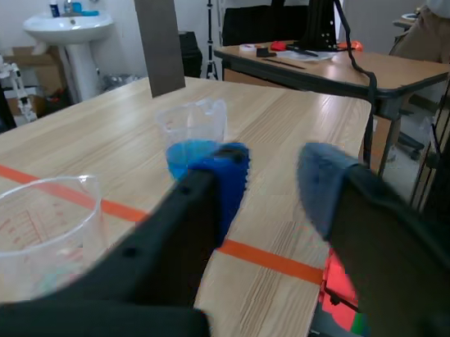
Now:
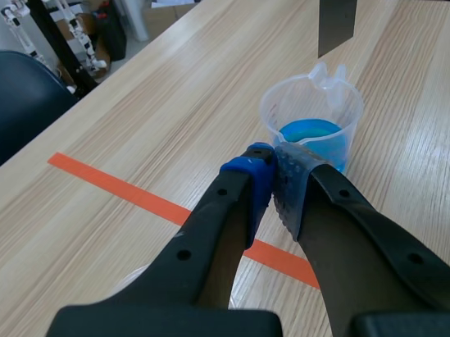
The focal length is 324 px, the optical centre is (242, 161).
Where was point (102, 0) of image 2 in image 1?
[58, 88]
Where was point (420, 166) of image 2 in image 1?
[275, 174]
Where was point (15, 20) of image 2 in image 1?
out of view
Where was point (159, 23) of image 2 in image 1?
hidden
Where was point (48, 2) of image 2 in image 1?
[4, 79]
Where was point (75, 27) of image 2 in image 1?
[24, 104]
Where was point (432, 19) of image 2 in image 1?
[305, 101]
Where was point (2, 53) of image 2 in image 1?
out of view
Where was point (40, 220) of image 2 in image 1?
out of view
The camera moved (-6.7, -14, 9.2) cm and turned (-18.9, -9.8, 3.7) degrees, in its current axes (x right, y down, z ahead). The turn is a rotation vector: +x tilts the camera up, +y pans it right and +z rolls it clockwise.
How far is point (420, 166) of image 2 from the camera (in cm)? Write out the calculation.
In image 1: (275, 174)
Lens distortion: small
Without the rotation = (275, 174) rotated by (18.9, 9.8, -3.7) degrees = (333, 58)
Shift in y = 58 - 166 = -108 px
Pixels from centre = 58 - 161 = -103 px
Depth = (focal length · move down - pixels from centre · move ahead) / shift = (324 · (-14) - (-103) · 9.2) / (-108) = (-4536 - (-947.6)) / (-108) = -3588.4 / (-108) = 33.2 cm
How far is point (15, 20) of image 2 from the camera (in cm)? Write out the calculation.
In image 1: out of view, so can't triangulate
Estimated depth ≈ 149.5 cm
